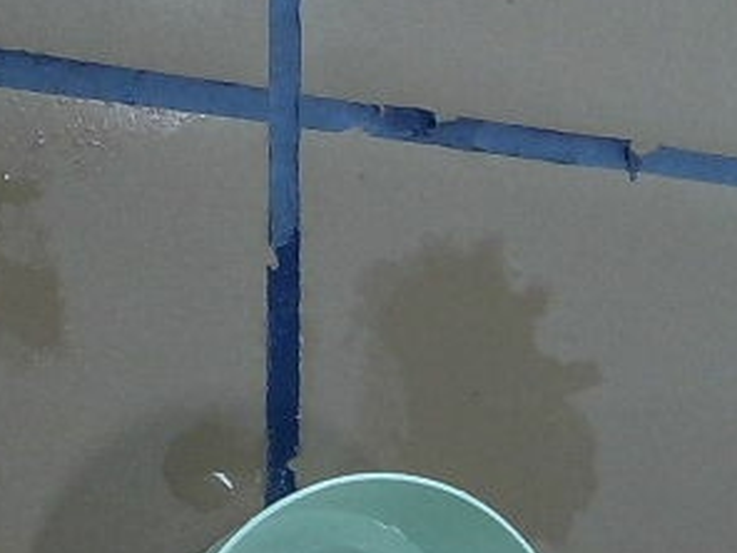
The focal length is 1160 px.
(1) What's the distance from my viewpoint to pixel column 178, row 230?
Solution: About 0.316 m.
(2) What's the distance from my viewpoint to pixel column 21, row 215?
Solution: About 0.295 m.
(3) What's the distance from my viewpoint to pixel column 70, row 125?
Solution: About 0.306 m.
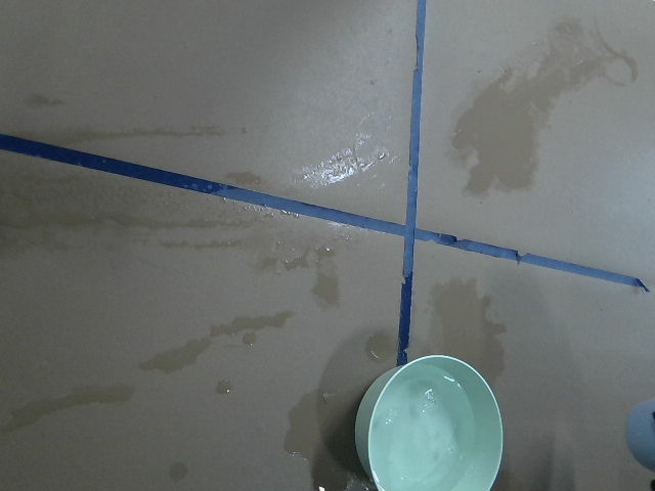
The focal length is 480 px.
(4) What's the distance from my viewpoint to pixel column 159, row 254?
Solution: About 0.334 m.
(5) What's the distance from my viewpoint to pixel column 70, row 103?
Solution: About 0.327 m.
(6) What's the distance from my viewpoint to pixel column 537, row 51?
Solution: About 0.528 m.
